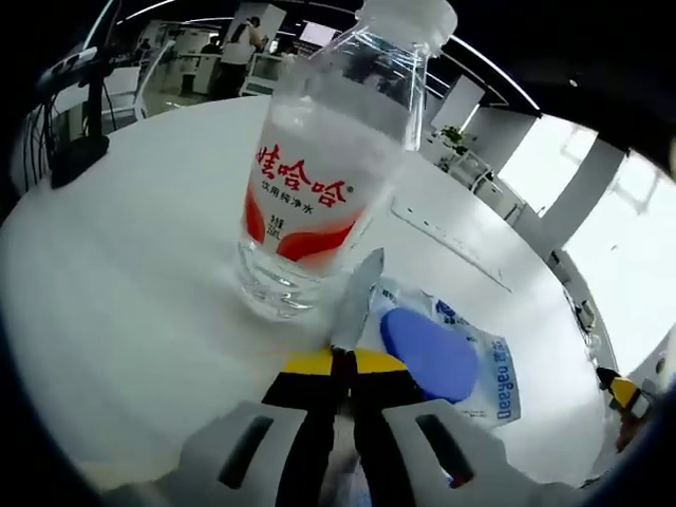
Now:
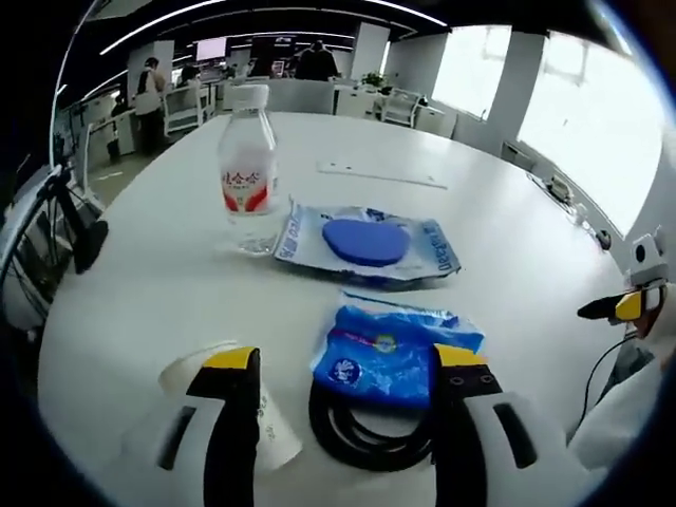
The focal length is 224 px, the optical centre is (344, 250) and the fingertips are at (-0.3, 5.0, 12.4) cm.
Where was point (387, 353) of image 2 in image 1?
out of view
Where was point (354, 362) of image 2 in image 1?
out of view
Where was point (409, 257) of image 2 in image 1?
[473, 394]
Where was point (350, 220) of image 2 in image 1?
[418, 313]
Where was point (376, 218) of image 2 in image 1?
[445, 317]
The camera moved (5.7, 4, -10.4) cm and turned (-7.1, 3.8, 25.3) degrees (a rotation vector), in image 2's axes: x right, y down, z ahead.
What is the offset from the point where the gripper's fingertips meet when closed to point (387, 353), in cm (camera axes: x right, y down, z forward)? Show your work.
Same point in image 1: out of view, so can't triangulate
Estimated depth: about 15.4 cm
Right of the camera: about 3.2 cm
Down from the camera: about 7.7 cm
Offset = (right, down, depth) - fingertips = (3.2, 7.7, 15.4) - (-0.3, 5.0, 12.4) = (3.5, 2.7, 3.0) cm
Between the fingers? no
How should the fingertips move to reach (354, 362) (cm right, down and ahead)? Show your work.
Same point in image 1: out of view, so can't triangulate
Estimated depth: about 14.0 cm
Right of the camera: about 0.7 cm
Down from the camera: about 7.7 cm
Offset = (right, down, depth) - fingertips = (0.7, 7.7, 14.0) - (-0.3, 5.0, 12.4) = (1.0, 2.7, 1.6) cm
Between the fingers? no
